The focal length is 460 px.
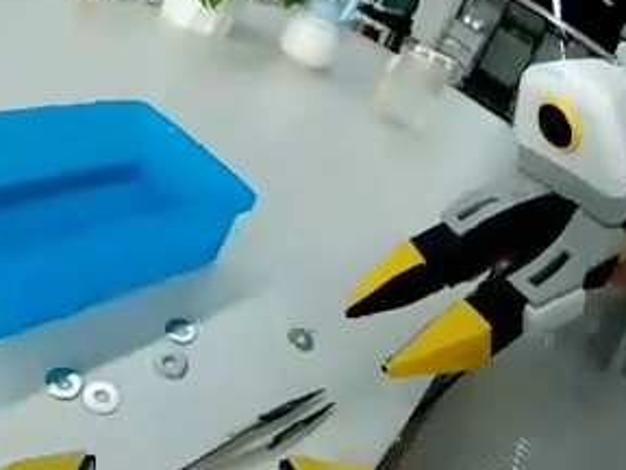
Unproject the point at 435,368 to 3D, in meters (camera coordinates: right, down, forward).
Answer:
(0.056, 0.057, 0.192)

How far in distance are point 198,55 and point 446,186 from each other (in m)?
0.392

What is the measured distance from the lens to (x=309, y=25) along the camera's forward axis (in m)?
0.753

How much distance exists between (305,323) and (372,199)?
0.709 ft

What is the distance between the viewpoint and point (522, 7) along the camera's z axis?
16.261 feet

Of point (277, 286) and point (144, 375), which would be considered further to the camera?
point (277, 286)

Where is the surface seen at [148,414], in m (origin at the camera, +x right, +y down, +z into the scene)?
(-0.068, 0.079, 0.179)

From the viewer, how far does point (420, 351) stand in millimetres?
192

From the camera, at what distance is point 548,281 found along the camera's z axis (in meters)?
0.190

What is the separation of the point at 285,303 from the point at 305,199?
137mm

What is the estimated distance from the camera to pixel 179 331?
8.77 inches

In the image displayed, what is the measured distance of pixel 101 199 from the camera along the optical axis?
26.7 cm

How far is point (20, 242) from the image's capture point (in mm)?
210

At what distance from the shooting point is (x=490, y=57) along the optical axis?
539.9 centimetres

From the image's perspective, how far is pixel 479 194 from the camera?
246 mm

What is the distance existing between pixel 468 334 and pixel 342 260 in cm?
16.6

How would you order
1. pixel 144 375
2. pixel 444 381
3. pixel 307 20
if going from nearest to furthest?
pixel 144 375 < pixel 444 381 < pixel 307 20

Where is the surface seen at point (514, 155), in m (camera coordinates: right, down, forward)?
(0.536, -0.199, 1.108)

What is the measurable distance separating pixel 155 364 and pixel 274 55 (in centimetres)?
70.1

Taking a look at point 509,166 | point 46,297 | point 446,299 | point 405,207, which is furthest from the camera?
point 509,166

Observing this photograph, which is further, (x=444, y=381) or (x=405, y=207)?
(x=405, y=207)

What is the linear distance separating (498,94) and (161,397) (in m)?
6.123

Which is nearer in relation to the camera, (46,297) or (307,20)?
(46,297)
